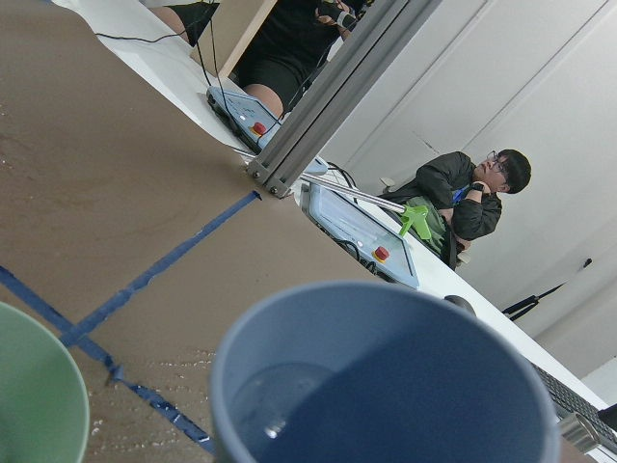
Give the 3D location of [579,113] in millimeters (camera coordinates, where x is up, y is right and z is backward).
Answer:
(594, 1376, -2264)

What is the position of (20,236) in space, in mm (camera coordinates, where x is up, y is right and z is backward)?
(-5, -199, -306)

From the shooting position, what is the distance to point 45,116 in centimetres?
42.4

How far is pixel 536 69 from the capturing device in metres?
2.241

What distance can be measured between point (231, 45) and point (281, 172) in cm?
74.1

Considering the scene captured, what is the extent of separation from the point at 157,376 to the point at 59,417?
0.092m

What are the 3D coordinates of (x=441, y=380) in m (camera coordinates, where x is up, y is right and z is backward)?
(-0.054, 0.047, -0.159)

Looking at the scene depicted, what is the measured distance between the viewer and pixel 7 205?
1.043 feet

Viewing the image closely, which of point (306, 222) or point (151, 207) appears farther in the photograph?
point (306, 222)

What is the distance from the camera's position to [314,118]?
568 mm

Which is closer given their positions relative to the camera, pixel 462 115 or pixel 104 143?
pixel 104 143

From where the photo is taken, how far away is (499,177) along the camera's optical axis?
2.150 meters

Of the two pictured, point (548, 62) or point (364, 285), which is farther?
point (548, 62)

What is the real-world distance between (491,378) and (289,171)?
479mm

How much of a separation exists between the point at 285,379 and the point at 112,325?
18.5 centimetres

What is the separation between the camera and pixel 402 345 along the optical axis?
0.165 meters

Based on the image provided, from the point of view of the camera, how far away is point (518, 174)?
2120mm

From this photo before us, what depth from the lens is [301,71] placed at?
157.1 cm

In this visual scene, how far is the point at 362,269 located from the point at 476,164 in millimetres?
2007

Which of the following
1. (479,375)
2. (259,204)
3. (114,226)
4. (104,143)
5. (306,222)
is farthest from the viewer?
(306,222)

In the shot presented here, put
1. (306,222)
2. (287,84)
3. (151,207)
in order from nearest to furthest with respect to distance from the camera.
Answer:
(151,207)
(306,222)
(287,84)

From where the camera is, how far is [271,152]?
1.962 ft

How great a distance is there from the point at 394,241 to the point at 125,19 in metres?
0.861
